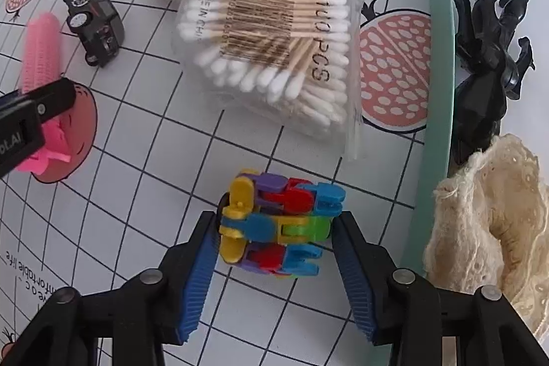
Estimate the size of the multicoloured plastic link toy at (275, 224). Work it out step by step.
True size ~ 4.0 cm
Edge pixels: (220, 215), (328, 234)
Size in the image = sqrt((328 - 220)**2 + (234 - 215)**2) = 110 px
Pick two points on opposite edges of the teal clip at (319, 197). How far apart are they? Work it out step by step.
True size ~ 1.2 cm
Edge pixels: (317, 215), (322, 182)
Size in the image = sqrt((322 - 317)**2 + (215 - 182)**2) = 33 px
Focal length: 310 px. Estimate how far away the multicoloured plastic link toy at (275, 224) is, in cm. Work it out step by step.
Distance = focal length * true size / size in the image = 310 * 4.0 / 110 = 11.3 cm
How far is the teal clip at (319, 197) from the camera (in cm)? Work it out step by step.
Distance = focal length * true size / size in the image = 310 * 1.2 / 33 = 11.3 cm
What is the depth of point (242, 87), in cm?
10.9
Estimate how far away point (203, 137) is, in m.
0.142
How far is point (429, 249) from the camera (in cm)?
8.7
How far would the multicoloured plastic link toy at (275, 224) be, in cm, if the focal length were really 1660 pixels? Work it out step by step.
Distance = focal length * true size / size in the image = 1660 * 4.0 / 110 = 60.4 cm
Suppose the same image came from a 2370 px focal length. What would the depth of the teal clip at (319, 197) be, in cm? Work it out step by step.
Distance = focal length * true size / size in the image = 2370 * 1.2 / 33 = 86.2 cm
